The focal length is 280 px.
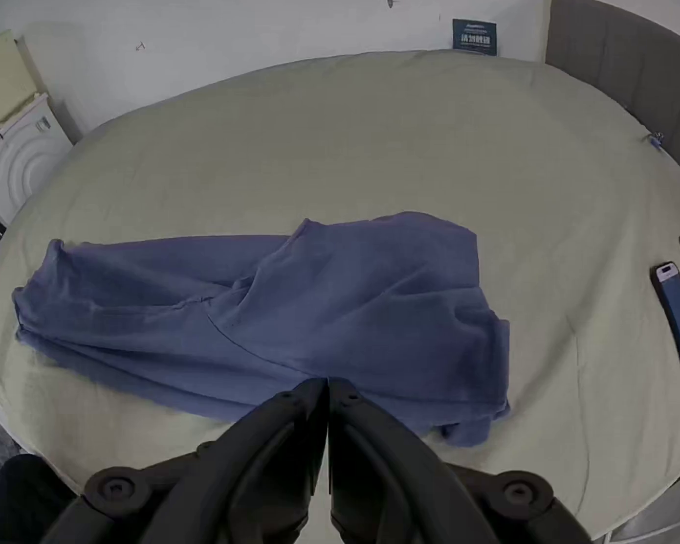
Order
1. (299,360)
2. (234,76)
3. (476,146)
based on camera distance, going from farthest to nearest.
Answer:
(234,76)
(476,146)
(299,360)

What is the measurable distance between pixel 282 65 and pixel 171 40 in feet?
1.58

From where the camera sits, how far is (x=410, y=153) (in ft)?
1.10

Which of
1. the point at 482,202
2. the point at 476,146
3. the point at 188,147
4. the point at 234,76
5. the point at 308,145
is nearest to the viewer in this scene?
the point at 482,202

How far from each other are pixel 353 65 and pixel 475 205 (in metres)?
0.61

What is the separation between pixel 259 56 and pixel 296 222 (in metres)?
0.90

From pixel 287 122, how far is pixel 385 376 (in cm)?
44.5

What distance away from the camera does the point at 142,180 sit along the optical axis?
1.323ft

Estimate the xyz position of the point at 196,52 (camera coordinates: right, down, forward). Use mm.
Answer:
(-530, -820, 727)

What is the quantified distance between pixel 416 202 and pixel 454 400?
0.21 m

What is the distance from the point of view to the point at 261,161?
1.208 feet

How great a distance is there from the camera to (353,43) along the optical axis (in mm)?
748

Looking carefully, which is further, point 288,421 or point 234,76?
point 234,76

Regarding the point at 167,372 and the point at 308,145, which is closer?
the point at 167,372

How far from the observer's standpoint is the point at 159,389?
7.53 inches

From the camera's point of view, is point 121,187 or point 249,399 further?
point 121,187

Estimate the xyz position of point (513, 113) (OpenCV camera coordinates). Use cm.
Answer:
(31.0, -27.2, 37.6)

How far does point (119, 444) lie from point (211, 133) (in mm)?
530

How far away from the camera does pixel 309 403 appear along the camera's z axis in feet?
0.28

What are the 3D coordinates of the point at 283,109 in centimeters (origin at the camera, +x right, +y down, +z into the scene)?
(-10.9, -31.9, 47.6)

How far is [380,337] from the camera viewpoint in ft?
0.55

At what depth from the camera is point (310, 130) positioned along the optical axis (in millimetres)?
403

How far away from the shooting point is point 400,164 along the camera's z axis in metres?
0.32
